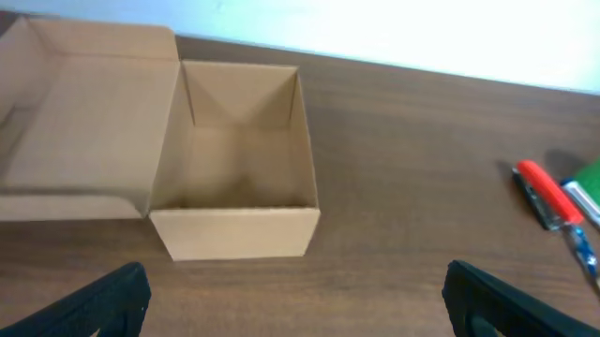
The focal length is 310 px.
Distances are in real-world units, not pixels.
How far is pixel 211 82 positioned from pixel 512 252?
16.59 inches

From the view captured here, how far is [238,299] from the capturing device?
293 mm

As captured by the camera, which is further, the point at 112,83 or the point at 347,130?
the point at 347,130

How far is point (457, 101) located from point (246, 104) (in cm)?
38.3

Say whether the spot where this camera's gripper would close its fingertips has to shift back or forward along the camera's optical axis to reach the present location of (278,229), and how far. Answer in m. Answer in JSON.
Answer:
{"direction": "forward", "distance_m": 0.170}

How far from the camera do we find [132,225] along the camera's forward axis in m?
0.319

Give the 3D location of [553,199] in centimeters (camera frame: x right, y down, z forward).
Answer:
(33.0, 4.0, 39.3)

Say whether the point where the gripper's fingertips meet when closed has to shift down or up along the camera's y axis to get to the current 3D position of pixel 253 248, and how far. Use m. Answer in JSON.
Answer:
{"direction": "down", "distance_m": 0.044}

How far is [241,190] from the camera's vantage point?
36.5 centimetres

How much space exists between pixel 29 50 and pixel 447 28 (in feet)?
1.931

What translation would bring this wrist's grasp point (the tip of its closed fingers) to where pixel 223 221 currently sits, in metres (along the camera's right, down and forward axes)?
(-0.061, 0.008, 0.149)

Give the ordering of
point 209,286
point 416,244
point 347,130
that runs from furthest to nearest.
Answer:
point 347,130 → point 416,244 → point 209,286

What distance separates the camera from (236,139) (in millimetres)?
409

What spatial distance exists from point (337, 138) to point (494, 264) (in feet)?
0.827

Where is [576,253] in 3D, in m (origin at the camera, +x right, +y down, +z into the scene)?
(0.354, 0.109, 0.388)

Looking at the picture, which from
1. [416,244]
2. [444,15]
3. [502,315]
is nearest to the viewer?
[502,315]

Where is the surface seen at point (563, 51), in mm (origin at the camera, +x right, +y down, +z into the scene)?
(495, -222, 567)

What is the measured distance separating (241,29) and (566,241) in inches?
22.89

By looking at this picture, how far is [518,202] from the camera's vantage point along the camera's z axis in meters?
0.423

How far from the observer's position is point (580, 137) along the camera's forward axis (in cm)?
53.8

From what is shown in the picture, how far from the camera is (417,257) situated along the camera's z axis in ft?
1.146

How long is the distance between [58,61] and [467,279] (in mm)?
399

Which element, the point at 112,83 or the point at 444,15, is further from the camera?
the point at 444,15

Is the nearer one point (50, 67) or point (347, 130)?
point (50, 67)

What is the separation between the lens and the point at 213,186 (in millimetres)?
361

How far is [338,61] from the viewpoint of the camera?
557 mm

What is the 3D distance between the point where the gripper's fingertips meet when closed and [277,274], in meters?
0.232
